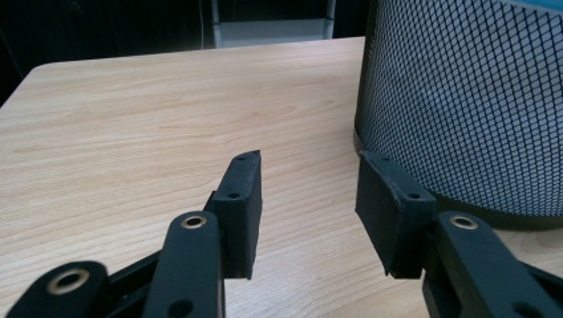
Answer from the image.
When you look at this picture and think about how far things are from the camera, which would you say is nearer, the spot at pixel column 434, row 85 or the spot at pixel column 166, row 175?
spot at pixel column 434, row 85
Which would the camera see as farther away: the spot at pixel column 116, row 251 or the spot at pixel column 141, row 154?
spot at pixel column 141, row 154
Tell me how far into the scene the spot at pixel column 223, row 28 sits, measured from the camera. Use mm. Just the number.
1699
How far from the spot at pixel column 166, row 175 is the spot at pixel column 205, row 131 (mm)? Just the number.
66
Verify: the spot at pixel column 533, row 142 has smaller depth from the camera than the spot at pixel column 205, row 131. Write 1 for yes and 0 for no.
1
